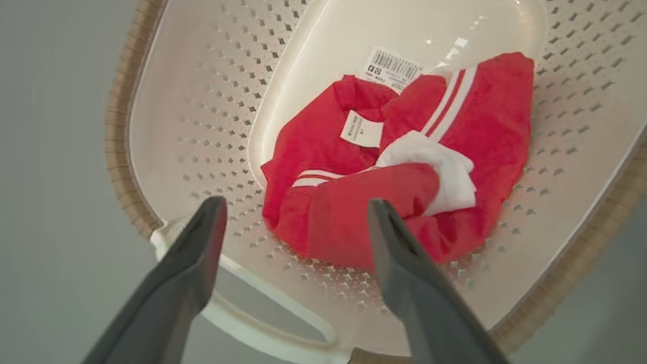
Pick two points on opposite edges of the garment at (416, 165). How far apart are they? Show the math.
Real size: about 18.5 cm
Edges: (267, 187), (527, 150)
Size in pixels = sqrt((527 - 267)^2 + (187 - 150)^2) = 263 px
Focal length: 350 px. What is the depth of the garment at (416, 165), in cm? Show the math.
Depth = focal length * real size / size in pixels = 350 * 18.5 / 263 = 24.6 cm
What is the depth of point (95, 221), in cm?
37.3
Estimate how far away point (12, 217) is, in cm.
39.8
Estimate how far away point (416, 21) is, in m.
0.288
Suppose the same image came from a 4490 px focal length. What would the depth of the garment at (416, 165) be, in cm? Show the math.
Depth = focal length * real size / size in pixels = 4490 * 18.5 / 263 = 315.8 cm
